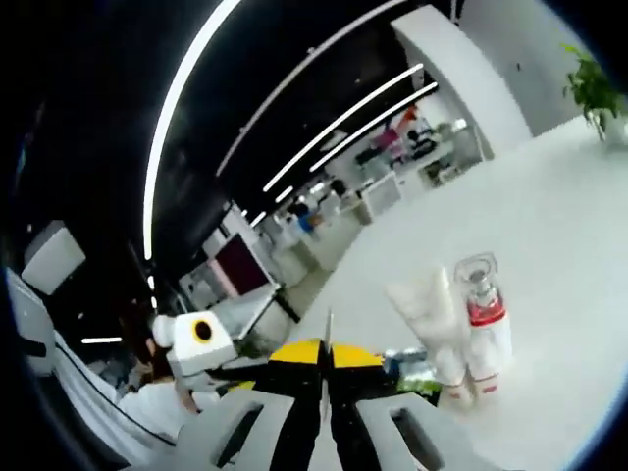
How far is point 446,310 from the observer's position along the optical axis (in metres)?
0.152

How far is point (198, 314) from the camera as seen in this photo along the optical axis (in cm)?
18.6

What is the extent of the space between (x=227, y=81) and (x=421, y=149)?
3.214 meters

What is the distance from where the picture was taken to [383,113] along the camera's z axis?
3.650m

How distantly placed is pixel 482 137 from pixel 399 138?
2234 mm

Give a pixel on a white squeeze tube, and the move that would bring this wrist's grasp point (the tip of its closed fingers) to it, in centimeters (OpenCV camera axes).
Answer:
[430,329], offset (8.4, 2.2, 3.7)

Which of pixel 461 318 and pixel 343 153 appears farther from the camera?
pixel 343 153

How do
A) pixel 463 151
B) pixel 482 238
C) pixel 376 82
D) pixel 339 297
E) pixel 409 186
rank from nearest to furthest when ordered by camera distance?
pixel 482 238 → pixel 339 297 → pixel 463 151 → pixel 409 186 → pixel 376 82

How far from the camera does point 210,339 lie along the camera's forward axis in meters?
0.180

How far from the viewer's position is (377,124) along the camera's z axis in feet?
12.458

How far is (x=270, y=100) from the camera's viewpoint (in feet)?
8.189

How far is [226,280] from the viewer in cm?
84.4

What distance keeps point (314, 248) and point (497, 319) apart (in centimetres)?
305.4

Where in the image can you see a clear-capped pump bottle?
(483,324)

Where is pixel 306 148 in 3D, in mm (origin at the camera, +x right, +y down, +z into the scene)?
(-440, -2086, 4137)

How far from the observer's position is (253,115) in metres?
2.641

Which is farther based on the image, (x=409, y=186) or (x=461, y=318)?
(x=409, y=186)

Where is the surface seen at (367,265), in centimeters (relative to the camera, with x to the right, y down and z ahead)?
(14.6, 7.2, 74.2)

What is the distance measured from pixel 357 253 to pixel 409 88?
4428 mm
